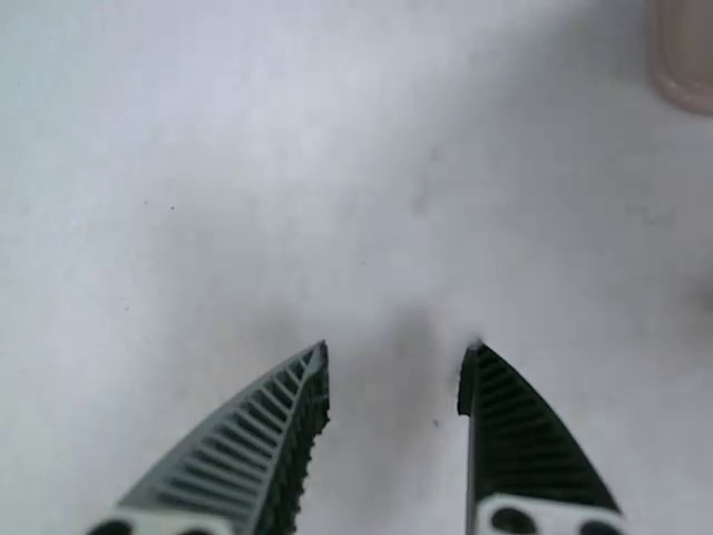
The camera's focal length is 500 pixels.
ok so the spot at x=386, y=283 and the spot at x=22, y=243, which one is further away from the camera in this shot The spot at x=22, y=243.
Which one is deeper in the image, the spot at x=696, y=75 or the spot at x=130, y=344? The spot at x=130, y=344.
